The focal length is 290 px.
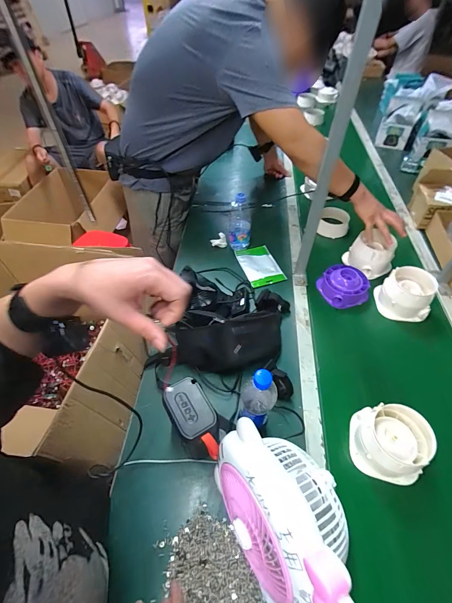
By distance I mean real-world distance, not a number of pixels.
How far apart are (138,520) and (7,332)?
423 millimetres

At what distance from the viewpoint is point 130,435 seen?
61.6 centimetres

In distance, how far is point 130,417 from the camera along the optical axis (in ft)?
2.107

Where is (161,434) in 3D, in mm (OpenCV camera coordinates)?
(-141, 294, 615)

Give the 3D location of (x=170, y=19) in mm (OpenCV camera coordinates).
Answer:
(-154, -777, 842)

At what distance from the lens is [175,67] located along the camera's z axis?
0.835m

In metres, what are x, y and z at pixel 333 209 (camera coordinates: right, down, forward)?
(0.412, -0.344, 1.117)

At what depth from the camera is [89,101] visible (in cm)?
186.5

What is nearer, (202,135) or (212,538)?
(212,538)

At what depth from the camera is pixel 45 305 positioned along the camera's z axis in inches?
12.33

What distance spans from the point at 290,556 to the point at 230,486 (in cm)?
12.8

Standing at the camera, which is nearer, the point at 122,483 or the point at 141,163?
the point at 122,483

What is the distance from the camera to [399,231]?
33.38 inches

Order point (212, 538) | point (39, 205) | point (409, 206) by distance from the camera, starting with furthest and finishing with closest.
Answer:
1. point (39, 205)
2. point (409, 206)
3. point (212, 538)

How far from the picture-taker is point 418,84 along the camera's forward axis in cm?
150.4

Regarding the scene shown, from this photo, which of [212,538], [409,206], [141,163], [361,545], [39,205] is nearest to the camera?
[212,538]

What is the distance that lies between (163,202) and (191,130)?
26.7 centimetres

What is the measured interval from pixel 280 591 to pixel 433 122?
5.501 feet

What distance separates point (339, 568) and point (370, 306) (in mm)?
727

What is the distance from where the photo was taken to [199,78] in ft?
2.718

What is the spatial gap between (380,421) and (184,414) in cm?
41.4

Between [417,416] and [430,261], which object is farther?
[430,261]

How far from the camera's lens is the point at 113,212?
1.813 m
